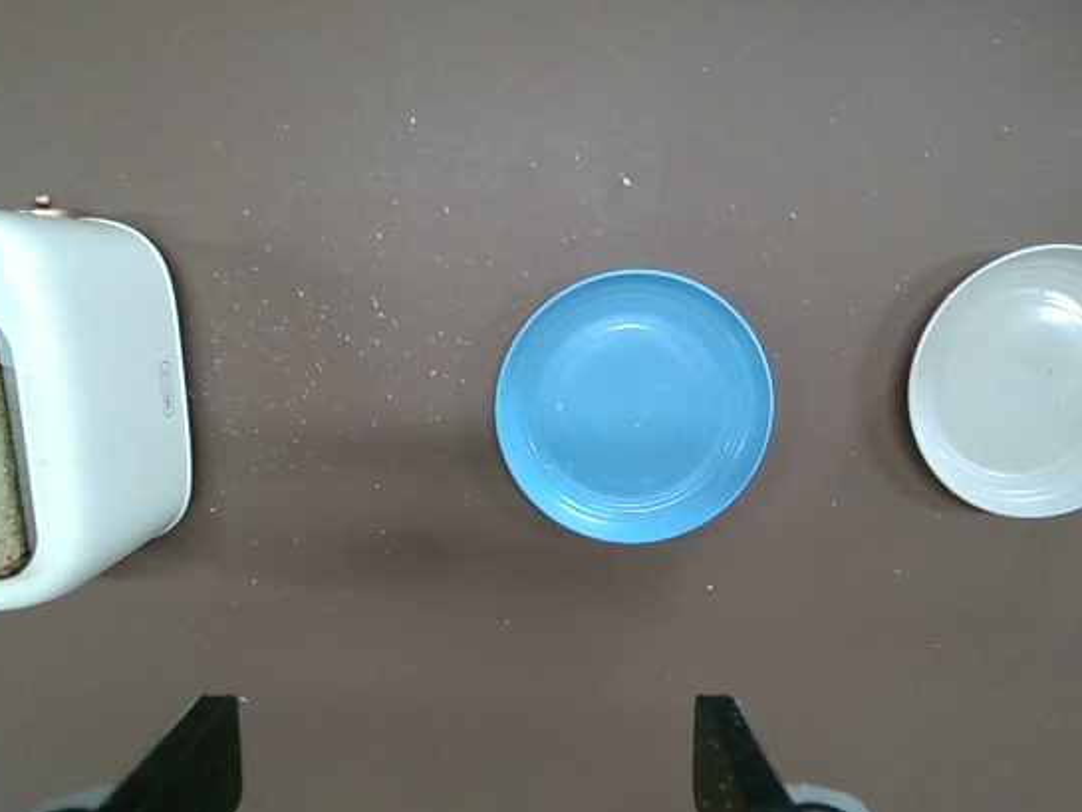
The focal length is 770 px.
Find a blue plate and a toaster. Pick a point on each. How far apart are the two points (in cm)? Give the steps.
Blue plate: at (634, 396), depth ≈ 56.3 cm
Toaster: at (46, 290), depth ≈ 40.3 cm
Difference across the image ≈ 33.8 cm
Depth difference = 56.3 − 40.3 = 16.0 cm
Total distance = √(difference across the image² + depth difference²) = √(33.8² + 16.0²) = 37.4 cm
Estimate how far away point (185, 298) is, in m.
0.553
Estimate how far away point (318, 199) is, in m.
0.542
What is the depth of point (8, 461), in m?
0.412
